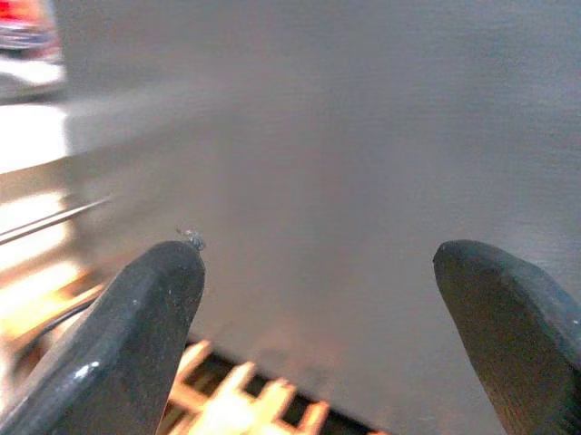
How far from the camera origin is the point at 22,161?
12.20 inches

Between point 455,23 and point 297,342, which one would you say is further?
point 297,342

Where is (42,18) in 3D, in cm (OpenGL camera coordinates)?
(-17.4, 13.9, -25.8)

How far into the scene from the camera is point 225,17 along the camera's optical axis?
0.189 metres

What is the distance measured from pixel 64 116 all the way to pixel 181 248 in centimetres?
26.8

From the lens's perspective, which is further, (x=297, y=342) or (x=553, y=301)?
(x=297, y=342)

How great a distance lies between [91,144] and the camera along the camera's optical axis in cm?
28.7

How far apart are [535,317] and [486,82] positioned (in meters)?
0.112

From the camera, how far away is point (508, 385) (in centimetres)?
7.1

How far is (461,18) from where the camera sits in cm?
14.0

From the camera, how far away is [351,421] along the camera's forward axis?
0.269 meters

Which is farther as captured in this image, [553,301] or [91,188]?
[91,188]

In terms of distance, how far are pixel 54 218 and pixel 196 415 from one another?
22.6 cm

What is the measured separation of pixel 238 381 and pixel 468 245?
10.21 inches

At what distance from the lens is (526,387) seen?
0.217ft

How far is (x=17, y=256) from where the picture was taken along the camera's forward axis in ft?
1.101

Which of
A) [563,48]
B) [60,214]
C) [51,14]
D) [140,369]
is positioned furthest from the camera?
[60,214]

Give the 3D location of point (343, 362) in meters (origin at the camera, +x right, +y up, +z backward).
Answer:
(0.034, -0.097, -0.247)

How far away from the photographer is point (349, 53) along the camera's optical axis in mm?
165

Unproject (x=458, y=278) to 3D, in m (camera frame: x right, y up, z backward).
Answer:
(0.040, -0.015, -0.090)

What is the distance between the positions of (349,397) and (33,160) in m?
0.320

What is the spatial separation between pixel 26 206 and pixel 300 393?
0.287m

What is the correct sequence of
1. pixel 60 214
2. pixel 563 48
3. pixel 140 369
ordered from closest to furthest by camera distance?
pixel 140 369 → pixel 563 48 → pixel 60 214
